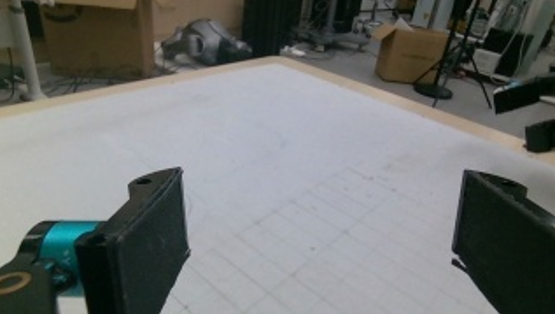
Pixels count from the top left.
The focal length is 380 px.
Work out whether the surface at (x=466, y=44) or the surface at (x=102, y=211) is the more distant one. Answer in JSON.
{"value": "surface at (x=466, y=44)"}
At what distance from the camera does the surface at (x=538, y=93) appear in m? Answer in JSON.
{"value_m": 0.35}
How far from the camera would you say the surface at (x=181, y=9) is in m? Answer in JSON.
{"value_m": 2.79}
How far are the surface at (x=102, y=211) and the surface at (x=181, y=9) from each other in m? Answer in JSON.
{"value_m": 2.82}
